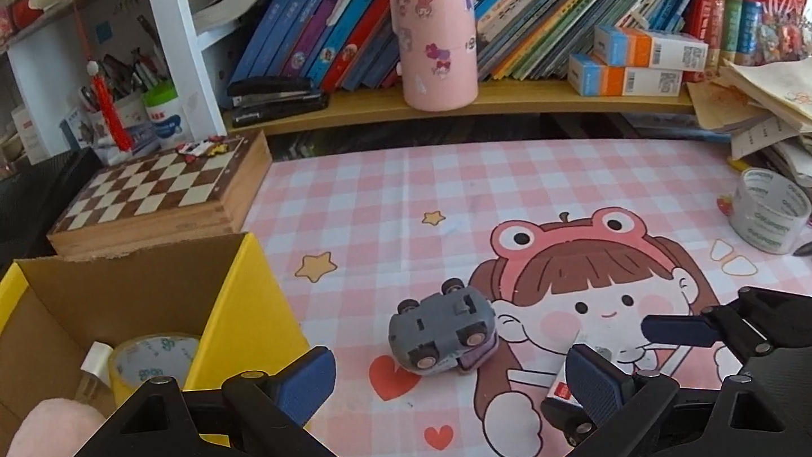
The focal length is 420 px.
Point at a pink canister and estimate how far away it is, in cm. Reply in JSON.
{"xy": [437, 35], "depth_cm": 38.4}
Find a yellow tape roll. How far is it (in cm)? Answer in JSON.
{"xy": [153, 362], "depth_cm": 20.8}
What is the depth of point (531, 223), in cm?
35.7
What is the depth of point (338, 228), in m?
0.366
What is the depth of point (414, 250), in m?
0.340
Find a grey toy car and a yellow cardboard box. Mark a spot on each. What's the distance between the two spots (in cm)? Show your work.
Grey toy car: pixel (443, 337), depth ≈ 22.6 cm
Yellow cardboard box: pixel (248, 311), depth ≈ 17.2 cm
Difference in the image plane ≈ 8.9 cm
Depth difference = 22.6 - 17.2 = 5.4 cm
Distance = √(difference in the image plane² + depth difference²) = √(8.9² + 5.4²) = 10.4 cm
